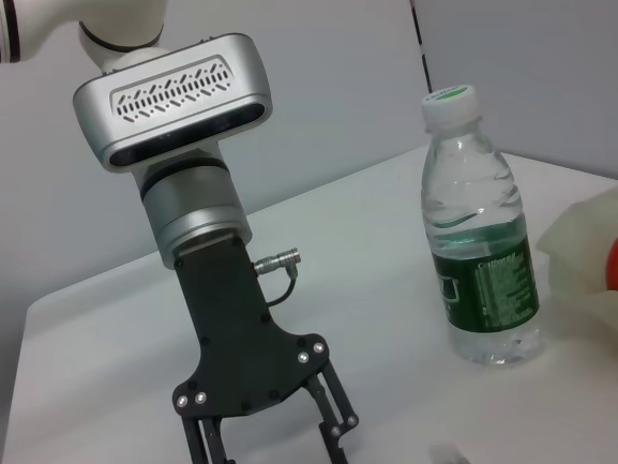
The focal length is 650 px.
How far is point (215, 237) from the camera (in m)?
0.345
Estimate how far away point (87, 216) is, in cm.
82.3
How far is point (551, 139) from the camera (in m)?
0.703
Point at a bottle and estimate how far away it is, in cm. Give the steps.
Position in the image: (479, 266)
Opposite edges: (448, 88), (503, 363)
Size in pixels = √((503 − 448)² + (363 − 88)²) = 280 px
Physical size ≈ 17.9 cm
Depth = focal length × physical size / size in pixels = 650 × 17.9 / 280 = 41.6 cm
